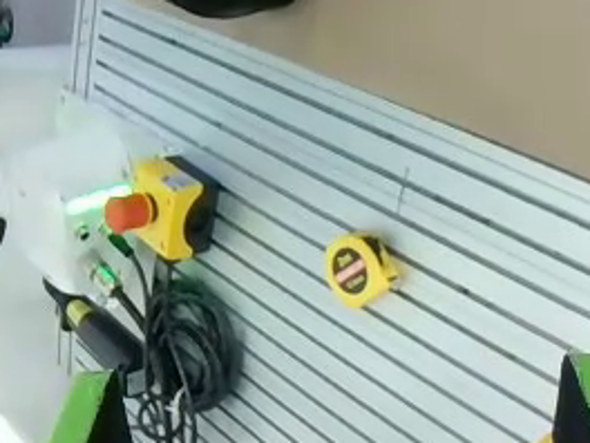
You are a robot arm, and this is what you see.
The range from the camera to the spot at pixel (137, 321) is 90 centimetres.
The range from the camera to the spot at pixel (278, 415) is 81 centimetres.
The range from the camera to the spot at pixel (12, 25) is 284 centimetres.
The range from the camera to the spot at pixel (7, 112) is 195 centimetres.
The range from the camera to the spot at pixel (436, 419) is 66 centimetres.
The range from the camera to the spot at pixel (159, 269) is 87 centimetres.
Going straight from the spot at pixel (546, 133) to the spot at pixel (278, 415) covers 51 centimetres.
The camera's distance to the spot at pixel (546, 133) comes out to 39 centimetres.
